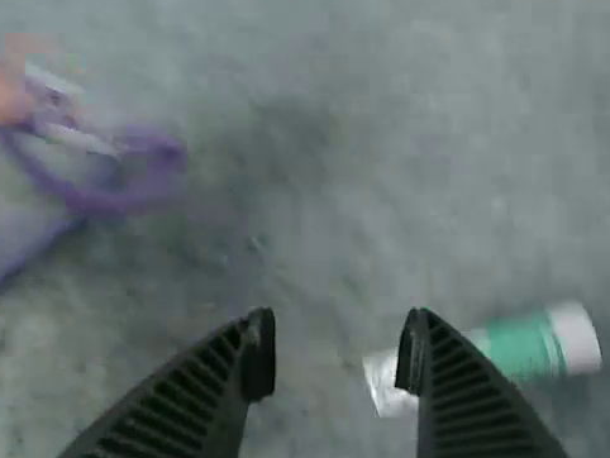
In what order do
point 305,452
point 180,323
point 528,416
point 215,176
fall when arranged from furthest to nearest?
point 215,176
point 180,323
point 305,452
point 528,416

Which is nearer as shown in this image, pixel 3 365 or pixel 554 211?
pixel 554 211

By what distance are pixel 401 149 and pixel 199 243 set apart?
0.348 feet

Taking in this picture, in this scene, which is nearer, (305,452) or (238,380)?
(238,380)

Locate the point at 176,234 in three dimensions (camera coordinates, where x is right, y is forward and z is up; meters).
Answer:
(-0.062, 0.278, -0.003)

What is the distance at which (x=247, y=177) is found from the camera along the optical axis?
11.10 inches

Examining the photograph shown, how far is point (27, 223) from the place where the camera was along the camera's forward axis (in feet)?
0.990

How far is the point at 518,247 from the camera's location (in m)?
0.235

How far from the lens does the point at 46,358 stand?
0.266 metres

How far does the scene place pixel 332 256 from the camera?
0.252 metres

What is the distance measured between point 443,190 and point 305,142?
0.073 meters

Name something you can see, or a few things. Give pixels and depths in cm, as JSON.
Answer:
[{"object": "green-and-white tube", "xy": [525, 348], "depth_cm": 20.6}]

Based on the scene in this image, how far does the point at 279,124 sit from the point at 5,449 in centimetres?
19.3

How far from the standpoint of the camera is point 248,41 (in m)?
0.323

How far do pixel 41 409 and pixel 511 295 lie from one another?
207 mm

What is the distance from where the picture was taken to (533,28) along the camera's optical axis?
282 mm

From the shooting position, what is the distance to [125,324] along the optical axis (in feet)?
0.863

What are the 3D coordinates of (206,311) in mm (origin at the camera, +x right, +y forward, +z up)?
(-44, 256, -37)
